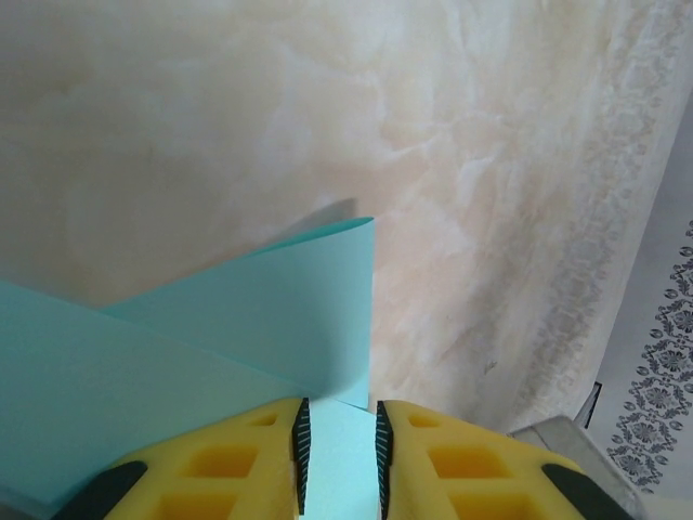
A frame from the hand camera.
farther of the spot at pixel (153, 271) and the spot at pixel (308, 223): spot at pixel (308, 223)
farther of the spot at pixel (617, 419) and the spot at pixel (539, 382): spot at pixel (617, 419)
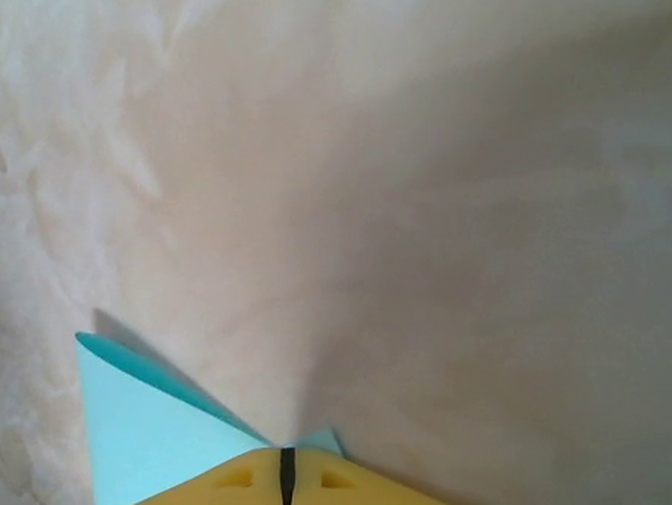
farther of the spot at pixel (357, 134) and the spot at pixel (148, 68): spot at pixel (148, 68)
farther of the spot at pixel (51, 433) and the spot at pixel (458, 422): spot at pixel (51, 433)
